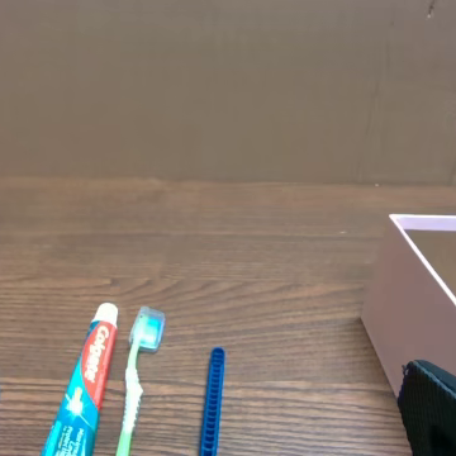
[request] What do the fingertips have to move, sideways, up/down and forward/back, to reach the toothpaste tube at (x=67, y=426)? Use millimeters. Number only. Count right and up and forward as positive.
[reply] (-82, -147, 101)
[request] Along the direction of approach, how far does the toothbrush at (x=148, y=323) lie ahead of the tips? Use millimeters. Number only.
[reply] 195
[request] How big is the sideways gap from the hand to the toothbrush at (x=148, y=323), and which way? Use millimeters. Number only. Count right as positive.
[reply] -43
